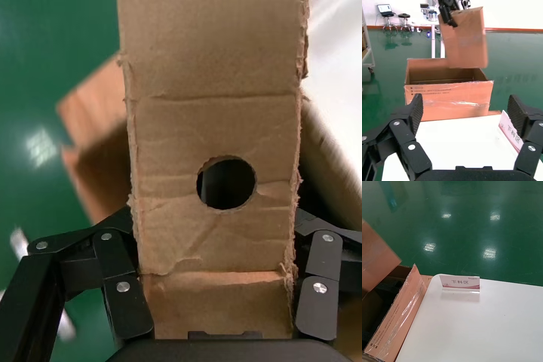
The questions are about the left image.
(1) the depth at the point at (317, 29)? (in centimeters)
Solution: 47.0 cm
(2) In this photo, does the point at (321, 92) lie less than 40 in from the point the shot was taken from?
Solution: yes
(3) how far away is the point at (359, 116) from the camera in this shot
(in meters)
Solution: 0.474 m
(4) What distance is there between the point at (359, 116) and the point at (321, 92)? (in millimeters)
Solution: 64 mm
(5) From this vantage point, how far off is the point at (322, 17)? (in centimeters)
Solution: 46.7 cm
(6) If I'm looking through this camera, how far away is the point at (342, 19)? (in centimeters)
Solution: 46.2 cm
